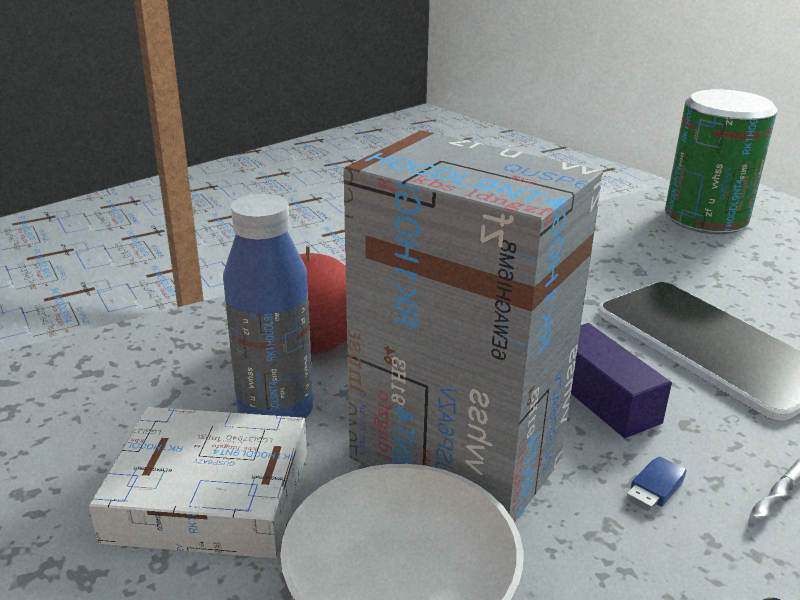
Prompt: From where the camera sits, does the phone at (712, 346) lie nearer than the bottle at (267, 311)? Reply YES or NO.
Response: NO

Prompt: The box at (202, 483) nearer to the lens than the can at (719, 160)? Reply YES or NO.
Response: YES

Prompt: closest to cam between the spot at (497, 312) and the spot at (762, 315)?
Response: the spot at (497, 312)

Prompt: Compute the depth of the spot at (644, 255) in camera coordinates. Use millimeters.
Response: around 683 mm

